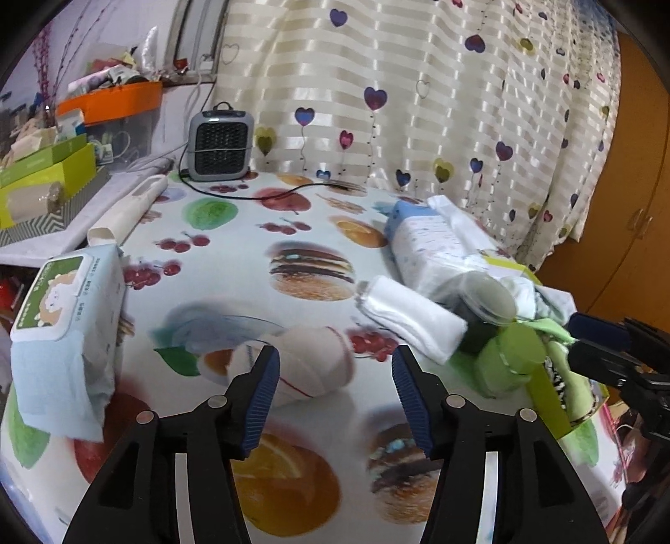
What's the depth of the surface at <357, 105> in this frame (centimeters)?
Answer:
52.9
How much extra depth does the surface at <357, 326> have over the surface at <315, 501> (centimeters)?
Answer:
11.9
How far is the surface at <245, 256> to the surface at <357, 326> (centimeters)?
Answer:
14.4
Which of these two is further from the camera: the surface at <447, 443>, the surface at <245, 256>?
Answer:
surface at <245, 256>
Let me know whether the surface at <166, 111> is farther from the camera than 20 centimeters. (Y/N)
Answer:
Y
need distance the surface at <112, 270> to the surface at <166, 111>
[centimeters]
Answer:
60.5
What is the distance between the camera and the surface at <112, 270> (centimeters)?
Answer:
15.8
